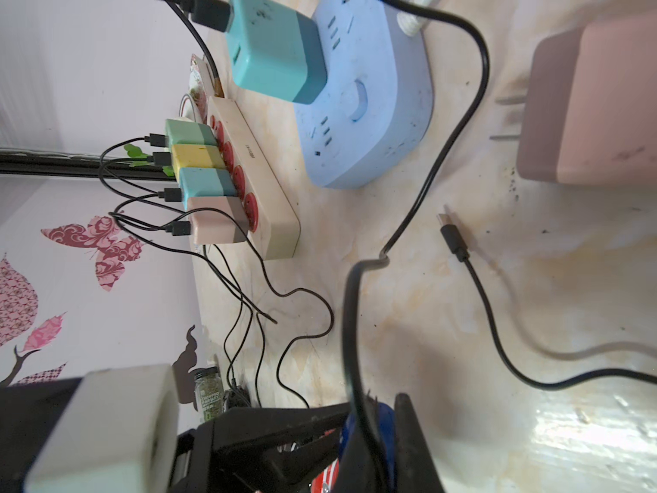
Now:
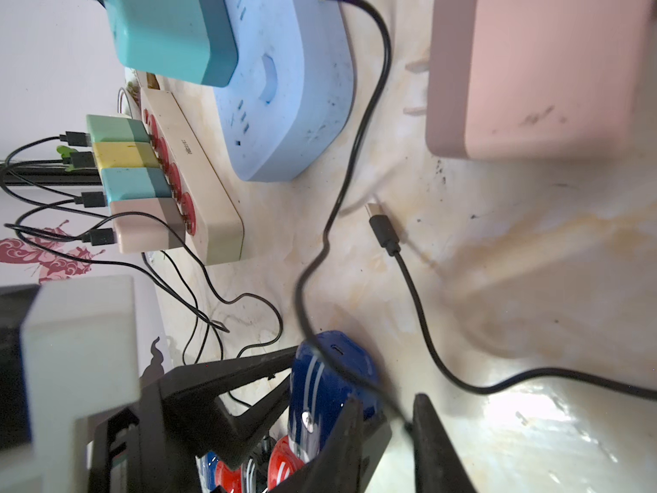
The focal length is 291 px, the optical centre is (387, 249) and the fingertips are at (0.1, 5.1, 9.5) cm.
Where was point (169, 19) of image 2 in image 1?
[281, 48]
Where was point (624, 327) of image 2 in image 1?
out of view
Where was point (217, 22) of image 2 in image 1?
[313, 50]
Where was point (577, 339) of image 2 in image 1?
[643, 346]
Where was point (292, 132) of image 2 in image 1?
[376, 148]
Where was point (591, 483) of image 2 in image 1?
[650, 477]
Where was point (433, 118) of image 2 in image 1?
[526, 147]
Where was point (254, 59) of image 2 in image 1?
[346, 83]
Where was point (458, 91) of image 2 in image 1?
[554, 127]
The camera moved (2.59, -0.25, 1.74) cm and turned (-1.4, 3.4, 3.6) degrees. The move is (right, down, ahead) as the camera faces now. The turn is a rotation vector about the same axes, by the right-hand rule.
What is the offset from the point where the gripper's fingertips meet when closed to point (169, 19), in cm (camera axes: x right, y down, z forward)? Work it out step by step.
In image 1: (281, 48)
Lens distortion: small
Corrected for the turn = (281, 48) rotated by (1.4, -3.4, -3.6) degrees = (246, 40)
Shift in x = 246 − 169 = 77 px
Pixels from centre = 246 − 387 = -141 px
Depth = (focal length × move right − pixels from centre × move ahead) / shift = (291 × 2.59 − (-141) × 1.74) / 77 = (753.69 − (-245.34)) / 77 = 999.03 / 77 = 13.0 cm
Right of the camera ≈ -9.8 cm
Down from the camera ≈ -9.6 cm
Offset = (right, down, depth) − fingertips = (-9.8, -9.6, 13.0) − (0.1, 5.1, 9.5) = (-9.9, -14.7, 3.5) cm
If I closed now, would that point be between the fingertips? no
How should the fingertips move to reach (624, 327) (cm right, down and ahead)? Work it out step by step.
In image 1: out of view, so can't triangulate
Estimated depth ≈ 8.0 cm
Right of the camera ≈ 6.6 cm
Down from the camera ≈ 2.0 cm
Offset = (right, down, depth) − fingertips = (6.6, 2.0, 8.0) − (0.1, 5.1, 9.5) = (6.5, -3.1, -1.5) cm
If I closed now, would that point be between the fingertips? no
